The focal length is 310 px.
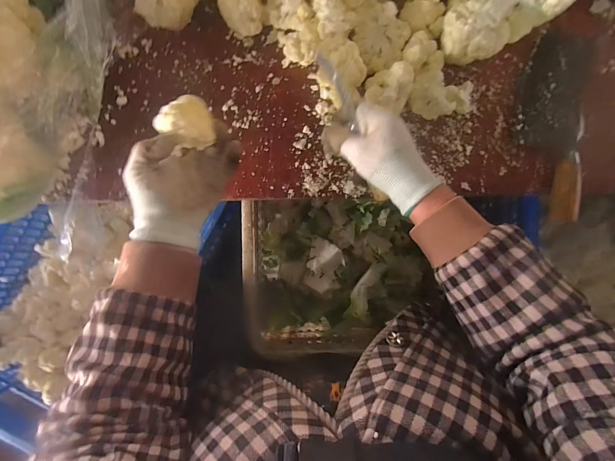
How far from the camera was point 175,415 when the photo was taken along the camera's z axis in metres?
0.285

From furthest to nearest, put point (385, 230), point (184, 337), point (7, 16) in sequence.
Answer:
point (385, 230), point (7, 16), point (184, 337)

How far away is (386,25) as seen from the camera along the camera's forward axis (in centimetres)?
41.2

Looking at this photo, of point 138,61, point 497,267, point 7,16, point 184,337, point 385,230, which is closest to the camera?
point 497,267

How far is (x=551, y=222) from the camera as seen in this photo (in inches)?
17.19

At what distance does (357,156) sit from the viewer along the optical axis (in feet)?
1.048

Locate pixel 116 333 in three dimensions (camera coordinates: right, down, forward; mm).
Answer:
(-165, 89, 267)

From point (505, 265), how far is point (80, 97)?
21.89 inches

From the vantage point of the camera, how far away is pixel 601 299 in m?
0.555

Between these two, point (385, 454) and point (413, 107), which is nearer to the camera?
point (385, 454)

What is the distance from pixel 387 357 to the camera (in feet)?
0.895

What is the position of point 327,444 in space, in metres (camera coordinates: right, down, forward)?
(0.013, 0.142, 0.206)

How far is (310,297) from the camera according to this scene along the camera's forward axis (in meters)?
0.582

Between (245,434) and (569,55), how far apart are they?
0.616 m

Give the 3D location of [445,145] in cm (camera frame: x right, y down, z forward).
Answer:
(20.0, -12.3, 44.9)

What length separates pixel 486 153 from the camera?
44.8 centimetres

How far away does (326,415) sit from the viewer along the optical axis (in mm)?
243

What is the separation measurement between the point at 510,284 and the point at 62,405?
382 mm

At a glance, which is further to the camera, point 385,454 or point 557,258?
point 557,258

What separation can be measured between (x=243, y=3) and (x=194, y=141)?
8.26 inches

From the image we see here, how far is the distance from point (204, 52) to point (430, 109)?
334 millimetres

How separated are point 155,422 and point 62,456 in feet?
0.200

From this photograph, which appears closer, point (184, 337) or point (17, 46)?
point (184, 337)
